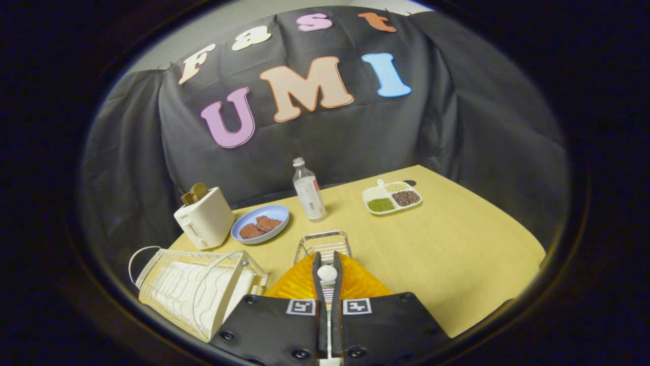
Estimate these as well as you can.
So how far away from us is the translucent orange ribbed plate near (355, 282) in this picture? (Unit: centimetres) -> 9.1 centimetres
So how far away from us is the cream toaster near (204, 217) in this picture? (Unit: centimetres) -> 41.2 centimetres
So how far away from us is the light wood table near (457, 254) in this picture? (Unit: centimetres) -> 21.7 centimetres
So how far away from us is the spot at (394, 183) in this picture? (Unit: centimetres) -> 53.7 centimetres
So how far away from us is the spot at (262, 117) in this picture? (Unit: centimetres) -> 66.4 centimetres
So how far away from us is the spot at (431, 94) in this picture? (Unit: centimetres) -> 59.7 centimetres
